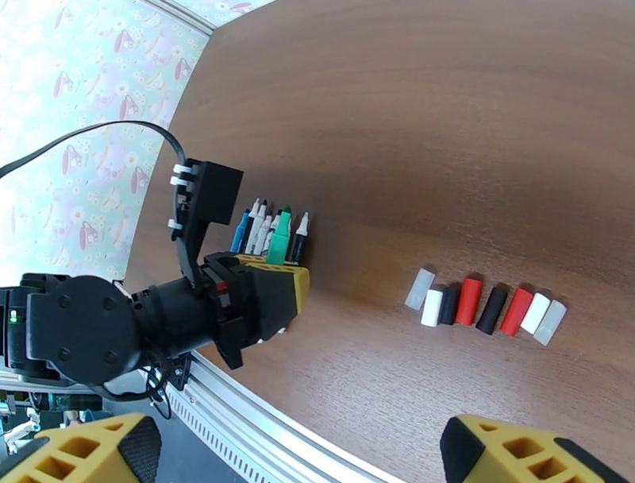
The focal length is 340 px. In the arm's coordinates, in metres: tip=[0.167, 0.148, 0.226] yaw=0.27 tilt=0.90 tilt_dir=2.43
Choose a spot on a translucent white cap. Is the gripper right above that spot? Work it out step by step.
Translucent white cap: at (424, 279)
Spot straight below the gripper: (457, 369)
Offset right in the image ≈ -0.026 m
Offset up in the image ≈ 0.083 m
Image right, in the arm's axes = (cos(yaw), sin(yaw)) = (cos(0.27), sin(0.27)) = (0.964, 0.267)
Image up, in the arm's axes = (-sin(yaw), cos(yaw)) = (-0.267, 0.964)
Move = offset right * image right + offset up * image up = -0.026 * (0.964, 0.267) + 0.083 * (-0.267, 0.964) = (-0.047, 0.073) m
Target = tip + move = (0.167, 0.148) + (-0.047, 0.073) = (0.120, 0.221) m
Length of the move = sqrt((-0.047)^2 + 0.073^2) = 0.087 m
Lined up (within 0.02 m)? 0.087 >= 0.02, so no
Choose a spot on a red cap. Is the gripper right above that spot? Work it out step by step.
Red cap: at (521, 300)
Spot straight below the gripper: (457, 369)
Offset right in the image ≈ 0.062 m
Offset up in the image ≈ 0.052 m
Image right, in the arm's axes = (cos(yaw), sin(yaw)) = (cos(0.27), sin(0.27)) = (0.964, 0.267)
Image up, in the arm's axes = (-sin(yaw), cos(yaw)) = (-0.267, 0.964)
Move = offset right * image right + offset up * image up = 0.062 * (0.964, 0.267) + 0.052 * (-0.267, 0.964) = (0.046, 0.067) m
Target = tip + move = (0.167, 0.148) + (0.046, 0.067) = (0.213, 0.215) m
Length of the move = sqrt(0.046^2 + 0.067^2) = 0.081 m
Lined up (within 0.02 m)? 0.081 >= 0.02, so no
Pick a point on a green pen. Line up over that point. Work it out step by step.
Green pen: at (279, 245)
Spot straight below the gripper: (457, 369)
Offset right in the image ≈ -0.146 m
Offset up in the image ≈ 0.121 m
Image right, in the arm's axes = (cos(yaw), sin(yaw)) = (cos(0.27), sin(0.27)) = (0.964, 0.267)
Image up, in the arm's axes = (-sin(yaw), cos(yaw)) = (-0.267, 0.964)
Move = offset right * image right + offset up * image up = -0.146 * (0.964, 0.267) + 0.121 * (-0.267, 0.964) = (-0.173, 0.078) m
Target = tip + move = (0.167, 0.148) + (-0.173, 0.078) = (-0.006, 0.226) m
Length of the move = sqrt((-0.173)^2 + 0.078^2) = 0.190 m
Lined up already (within 0.02 m)? 0.190 >= 0.02, so no
